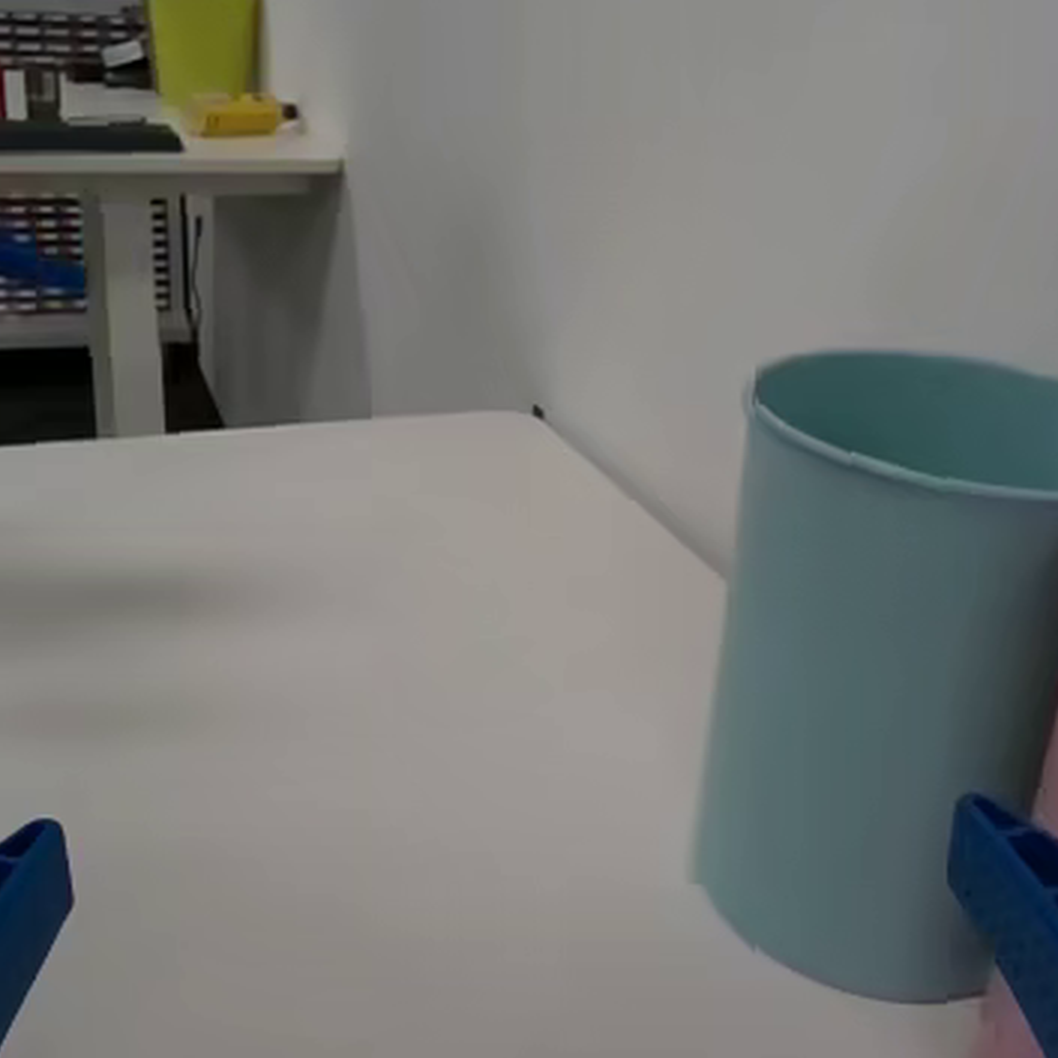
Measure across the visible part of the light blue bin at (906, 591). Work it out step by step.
Actual size ≈ 26.4 cm
Opposite edges: (761, 945), (996, 368)
Apparent size = sqrt((996 - 761)^2 + (945 - 368)^2) = 623 px
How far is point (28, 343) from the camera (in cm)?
336.6
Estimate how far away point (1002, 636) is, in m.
0.39
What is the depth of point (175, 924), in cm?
47.7
